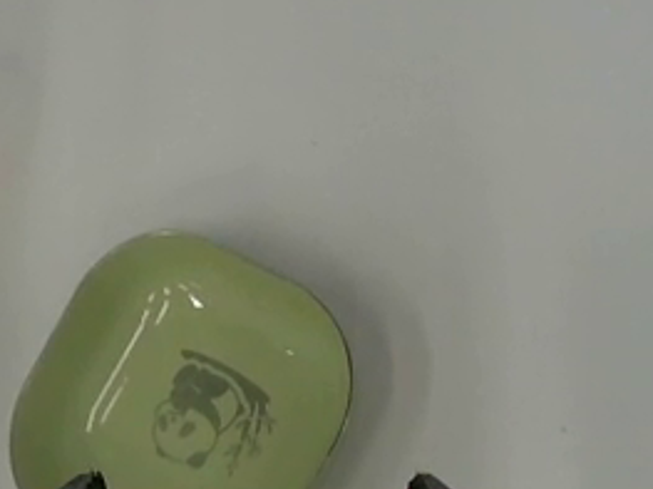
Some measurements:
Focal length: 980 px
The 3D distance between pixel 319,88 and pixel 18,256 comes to 6.9 in.
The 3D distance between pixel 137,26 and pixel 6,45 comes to 3.3 in.
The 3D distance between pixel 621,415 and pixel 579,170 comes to 4.1 in.
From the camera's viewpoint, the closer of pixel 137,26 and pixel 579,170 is pixel 579,170.
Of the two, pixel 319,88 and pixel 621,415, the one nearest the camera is pixel 621,415.
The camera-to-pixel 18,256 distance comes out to 19.6 in.
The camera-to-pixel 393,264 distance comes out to 16.9 in.
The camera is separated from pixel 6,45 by 21.5 in.
